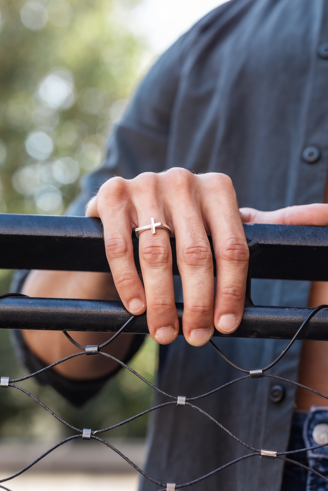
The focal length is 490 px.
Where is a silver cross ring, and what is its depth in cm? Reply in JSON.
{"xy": [152, 227], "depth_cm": 31.3}
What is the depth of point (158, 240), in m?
0.310
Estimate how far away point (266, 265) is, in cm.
34.1
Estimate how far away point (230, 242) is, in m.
0.310
